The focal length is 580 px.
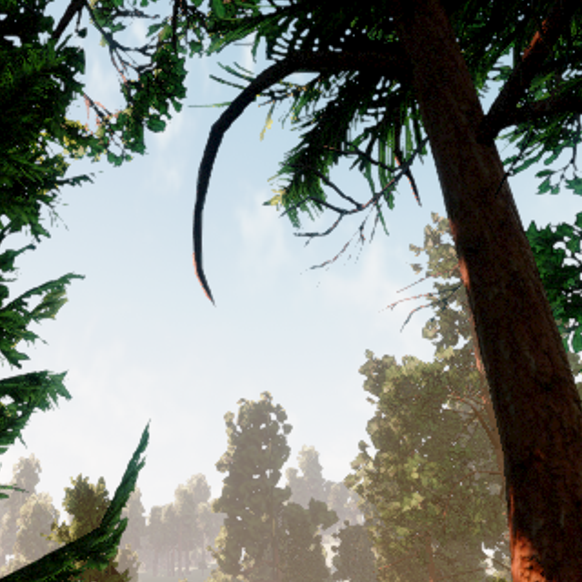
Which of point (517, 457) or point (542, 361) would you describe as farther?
point (542, 361)

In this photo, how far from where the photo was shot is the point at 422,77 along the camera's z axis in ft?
19.3

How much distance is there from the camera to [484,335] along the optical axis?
4.54m

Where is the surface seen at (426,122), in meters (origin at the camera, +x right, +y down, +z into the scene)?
(1.26, -1.51, 5.85)

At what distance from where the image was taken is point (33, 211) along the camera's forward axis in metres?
6.25

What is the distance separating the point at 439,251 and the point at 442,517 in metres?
29.3

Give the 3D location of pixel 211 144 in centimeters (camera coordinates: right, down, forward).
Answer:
(-91, -159, 695)

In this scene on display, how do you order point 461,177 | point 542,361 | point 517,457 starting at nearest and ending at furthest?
point 517,457 → point 542,361 → point 461,177

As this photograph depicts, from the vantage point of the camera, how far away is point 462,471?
5647 centimetres

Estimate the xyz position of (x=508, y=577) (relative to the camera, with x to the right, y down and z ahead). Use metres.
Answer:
(27.73, 36.71, 70.19)

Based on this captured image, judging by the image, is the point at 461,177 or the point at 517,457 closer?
the point at 517,457

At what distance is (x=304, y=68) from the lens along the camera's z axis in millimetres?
6452

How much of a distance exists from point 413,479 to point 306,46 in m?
50.7

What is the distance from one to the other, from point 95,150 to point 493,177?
4.79 m

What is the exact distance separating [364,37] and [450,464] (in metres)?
49.1

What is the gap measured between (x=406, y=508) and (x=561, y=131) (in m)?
47.4

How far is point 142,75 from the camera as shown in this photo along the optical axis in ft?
23.5

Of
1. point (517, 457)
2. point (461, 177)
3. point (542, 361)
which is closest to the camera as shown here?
point (517, 457)

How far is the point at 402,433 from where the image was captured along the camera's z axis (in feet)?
195

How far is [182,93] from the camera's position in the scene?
7195 millimetres

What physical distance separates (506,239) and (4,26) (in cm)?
563

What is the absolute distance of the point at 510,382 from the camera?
4.21m
